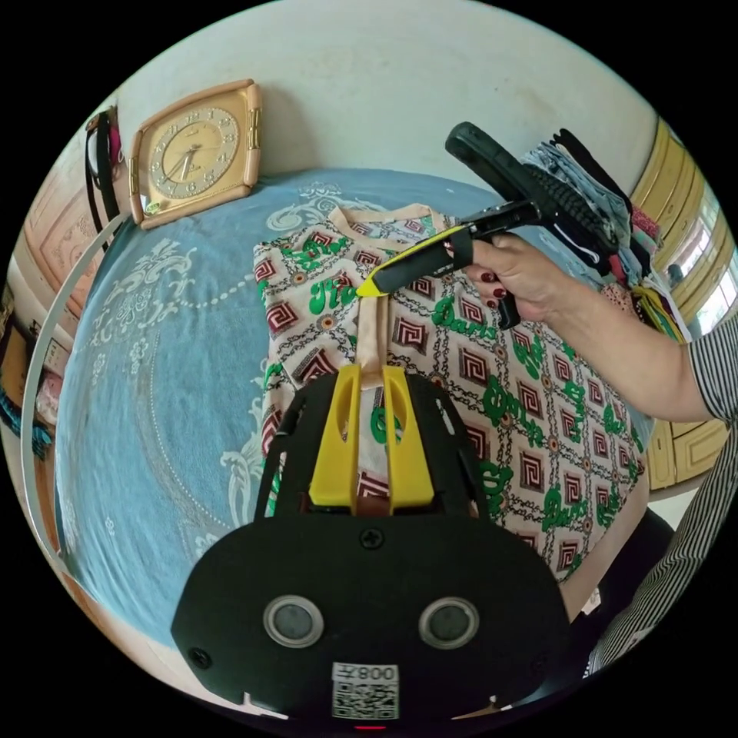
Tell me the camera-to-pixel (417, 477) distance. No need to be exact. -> 7 cm.
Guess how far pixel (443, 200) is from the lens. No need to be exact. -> 43 cm.
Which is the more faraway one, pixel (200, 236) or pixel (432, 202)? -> Pixel (432, 202).
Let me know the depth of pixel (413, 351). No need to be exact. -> 23 cm.
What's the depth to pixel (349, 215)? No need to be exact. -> 33 cm.
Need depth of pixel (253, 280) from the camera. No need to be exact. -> 25 cm.
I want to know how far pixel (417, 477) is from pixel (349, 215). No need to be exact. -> 41 cm.
